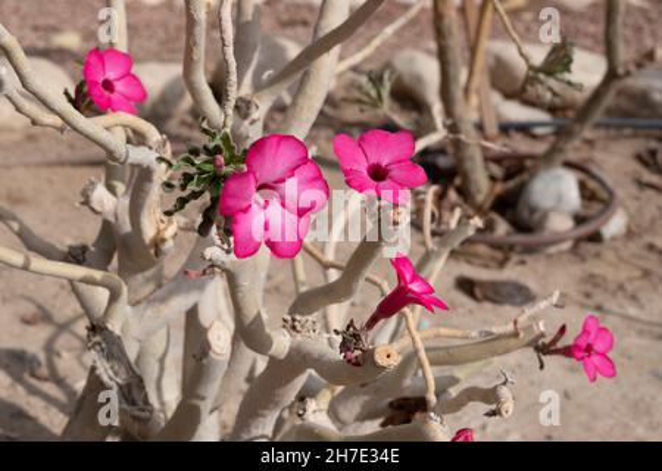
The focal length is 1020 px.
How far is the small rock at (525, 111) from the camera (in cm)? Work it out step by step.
Opposite edges: (492, 103), (554, 128)
Actual span ≈ 33.1 cm
Span in pixels = sqrt((554 - 492)^2 + (128 - 103)^2) = 67 px
Distance = focal length * actual span / span in pixels = 1020 * 33.1 / 67 = 503.9 cm
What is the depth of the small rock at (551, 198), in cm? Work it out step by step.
Opposite edges: (517, 202), (581, 202)
Actual span ≈ 25.0 cm
Span in pixels = 581 - 517 = 64 px
Distance = focal length * actual span / span in pixels = 1020 * 25.0 / 64 = 398.4 cm
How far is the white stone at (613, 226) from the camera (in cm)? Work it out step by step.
Opposite edges: (626, 213), (602, 240)
Actual span ≈ 14.3 cm
Span in pixels = sqrt((626 - 602)^2 + (240 - 213)^2) = 36 px
Distance = focal length * actual span / span in pixels = 1020 * 14.3 / 36 = 405.2 cm
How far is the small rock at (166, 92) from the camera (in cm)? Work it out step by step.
Opposite edges: (162, 61), (162, 131)
Actual span ≈ 32.1 cm
Span in pixels = 131 - 61 = 70 px
Distance = focal length * actual span / span in pixels = 1020 * 32.1 / 70 = 467.7 cm
